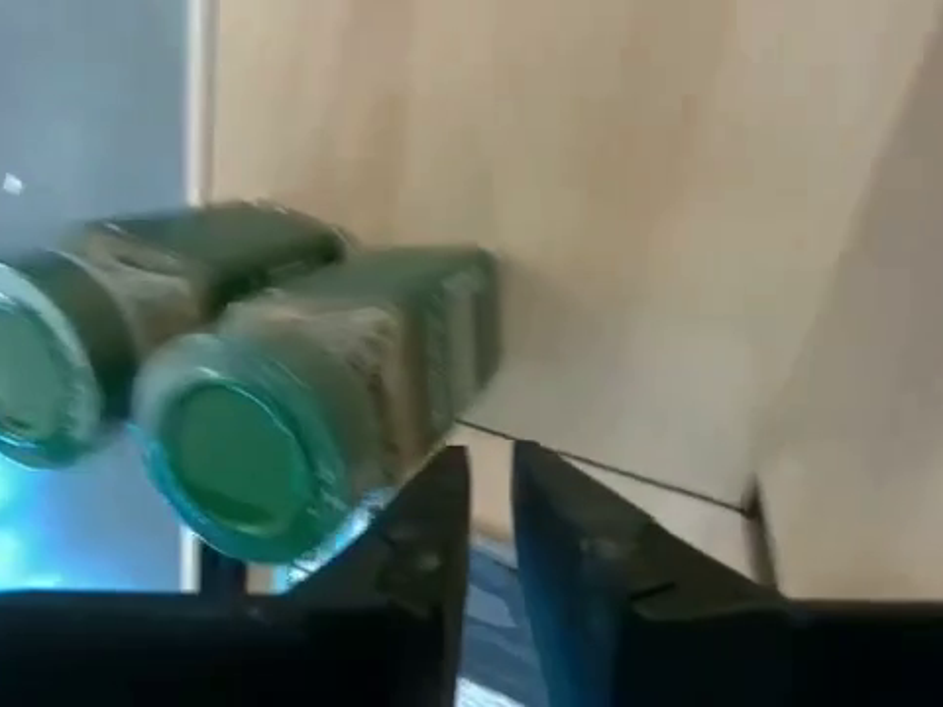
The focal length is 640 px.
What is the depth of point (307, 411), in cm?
10.3
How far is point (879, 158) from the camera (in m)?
0.151
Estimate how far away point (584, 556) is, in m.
0.074
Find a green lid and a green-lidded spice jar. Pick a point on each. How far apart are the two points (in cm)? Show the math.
Green lid: pixel (254, 413), depth: about 10.4 cm
Green-lidded spice jar: pixel (57, 317), depth: about 11.6 cm
Offset across the image: about 4.3 cm
Depth offset = 11.6 - 10.4 = 1.2 cm
Straight-line distance = sqrt(offset across the image^2 + depth offset^2) = sqrt(4.3^2 + 1.2^2) = 4.5 cm
